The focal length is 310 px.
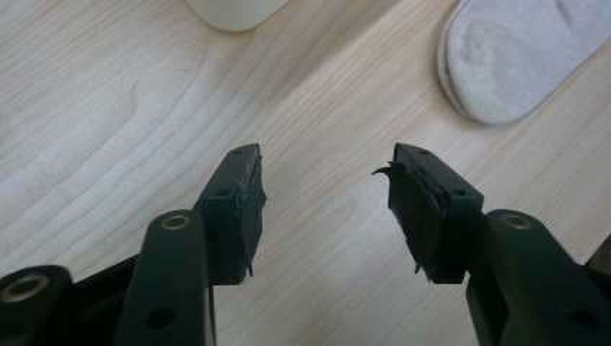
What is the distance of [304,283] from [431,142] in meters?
0.112

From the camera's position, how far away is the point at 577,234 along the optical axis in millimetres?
194

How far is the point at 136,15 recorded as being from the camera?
178mm

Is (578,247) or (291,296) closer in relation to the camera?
(291,296)

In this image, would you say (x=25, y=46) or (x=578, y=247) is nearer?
(x=25, y=46)

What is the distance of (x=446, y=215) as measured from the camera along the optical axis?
0.077m

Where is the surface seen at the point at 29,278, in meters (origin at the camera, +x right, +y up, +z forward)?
(-0.053, -0.020, 0.060)

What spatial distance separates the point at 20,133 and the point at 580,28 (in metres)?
0.349

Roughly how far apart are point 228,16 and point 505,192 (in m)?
0.196

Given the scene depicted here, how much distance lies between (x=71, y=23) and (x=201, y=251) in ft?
0.600

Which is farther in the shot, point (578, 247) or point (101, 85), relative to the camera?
point (578, 247)

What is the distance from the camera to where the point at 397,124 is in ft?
0.619

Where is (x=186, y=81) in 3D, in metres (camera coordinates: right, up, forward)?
(-0.068, 0.052, 0.177)

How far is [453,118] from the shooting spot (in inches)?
7.61

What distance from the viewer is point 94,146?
0.168 m

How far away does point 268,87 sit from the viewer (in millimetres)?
182

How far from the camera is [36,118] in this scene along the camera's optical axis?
0.547 ft

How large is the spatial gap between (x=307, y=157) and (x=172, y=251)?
0.397 ft

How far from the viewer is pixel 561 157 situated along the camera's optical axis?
0.653ft

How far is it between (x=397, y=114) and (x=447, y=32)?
0.217 ft

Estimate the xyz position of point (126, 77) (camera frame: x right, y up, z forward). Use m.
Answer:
(-0.101, 0.054, 0.174)
